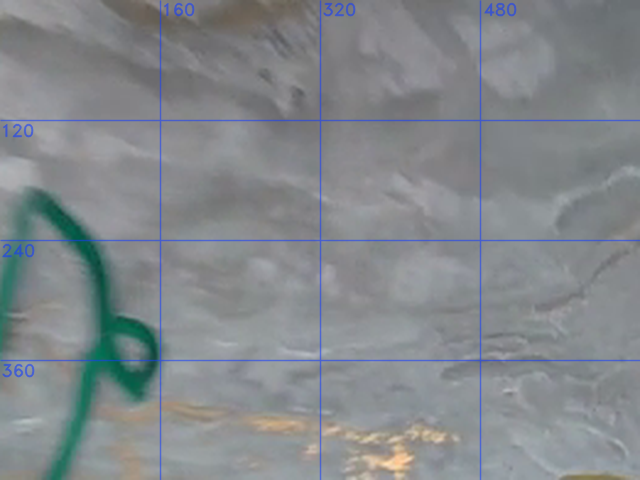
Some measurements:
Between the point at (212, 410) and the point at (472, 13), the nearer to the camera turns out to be the point at (472, 13).
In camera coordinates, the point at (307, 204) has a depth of 16 cm.
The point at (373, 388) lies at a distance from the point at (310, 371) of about 1 cm.
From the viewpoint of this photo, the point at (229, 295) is 17 cm away.
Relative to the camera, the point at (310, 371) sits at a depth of 17 cm.
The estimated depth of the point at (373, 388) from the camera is 17 cm.
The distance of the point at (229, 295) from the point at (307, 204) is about 2 cm.
